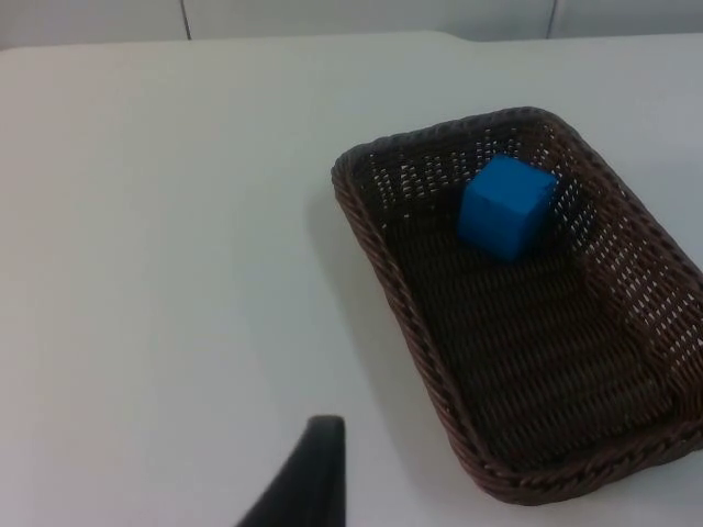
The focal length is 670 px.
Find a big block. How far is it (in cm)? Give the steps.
Position in the image: (505, 206)
Edge pixels: (485, 251), (523, 163)
Size in the image = sqrt((523 - 485)^2 + (251 - 163)^2) = 96 px
True size ≈ 7.1 cm
Depth = focal length * true size / size in the image = 670 * 7.1 / 96 = 49.6 cm
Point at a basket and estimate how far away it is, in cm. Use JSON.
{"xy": [395, 276], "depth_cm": 43.4}
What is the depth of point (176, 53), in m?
0.717
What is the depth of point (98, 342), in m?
0.476
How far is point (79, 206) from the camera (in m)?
0.564
